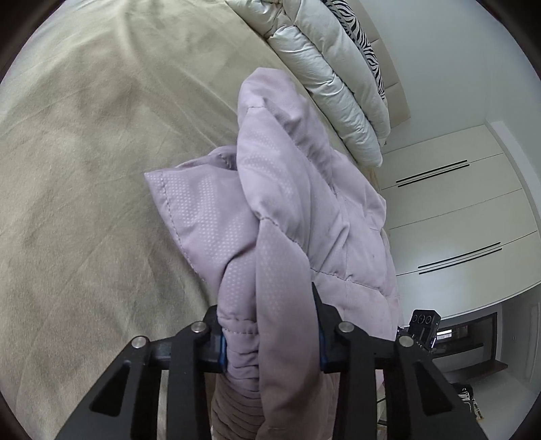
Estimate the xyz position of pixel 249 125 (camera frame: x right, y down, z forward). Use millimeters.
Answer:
(-13, -64, 108)

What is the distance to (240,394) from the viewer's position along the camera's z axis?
0.242ft

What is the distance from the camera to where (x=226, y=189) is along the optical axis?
93mm

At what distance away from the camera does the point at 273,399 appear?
6.8cm

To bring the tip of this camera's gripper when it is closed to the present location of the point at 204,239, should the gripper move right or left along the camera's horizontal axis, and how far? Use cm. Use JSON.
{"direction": "left", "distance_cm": 2.8}

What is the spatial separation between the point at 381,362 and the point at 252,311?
0.06 meters

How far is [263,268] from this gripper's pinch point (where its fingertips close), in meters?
0.06

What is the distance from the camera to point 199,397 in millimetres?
45

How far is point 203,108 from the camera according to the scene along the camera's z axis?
0.528 ft

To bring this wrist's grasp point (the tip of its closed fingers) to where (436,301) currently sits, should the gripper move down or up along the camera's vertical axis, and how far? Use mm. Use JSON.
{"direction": "down", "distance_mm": 563}

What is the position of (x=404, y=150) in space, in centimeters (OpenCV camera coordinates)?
(156.4, -99.0, 191.7)

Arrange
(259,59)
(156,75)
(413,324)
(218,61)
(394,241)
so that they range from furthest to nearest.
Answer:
1. (394,241)
2. (413,324)
3. (259,59)
4. (218,61)
5. (156,75)

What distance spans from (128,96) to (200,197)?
10.9cm

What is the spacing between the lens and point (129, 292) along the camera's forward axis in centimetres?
7.9

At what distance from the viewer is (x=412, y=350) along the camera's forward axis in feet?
0.19

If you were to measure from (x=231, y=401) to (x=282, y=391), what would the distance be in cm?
3.1

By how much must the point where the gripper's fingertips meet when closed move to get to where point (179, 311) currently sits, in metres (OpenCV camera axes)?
(-0.050, 0.007, -0.031)

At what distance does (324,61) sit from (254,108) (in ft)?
2.04

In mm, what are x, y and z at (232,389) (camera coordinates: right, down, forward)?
(-18, 71, 74)

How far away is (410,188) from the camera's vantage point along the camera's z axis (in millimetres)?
1799

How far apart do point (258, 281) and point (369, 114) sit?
2.780ft

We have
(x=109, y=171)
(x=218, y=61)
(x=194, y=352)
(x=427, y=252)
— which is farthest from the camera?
(x=427, y=252)

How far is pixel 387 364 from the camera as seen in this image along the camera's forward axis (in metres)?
0.06

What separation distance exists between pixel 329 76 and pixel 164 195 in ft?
2.27

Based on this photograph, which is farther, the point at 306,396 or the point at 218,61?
the point at 218,61

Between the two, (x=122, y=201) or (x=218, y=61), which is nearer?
(x=122, y=201)
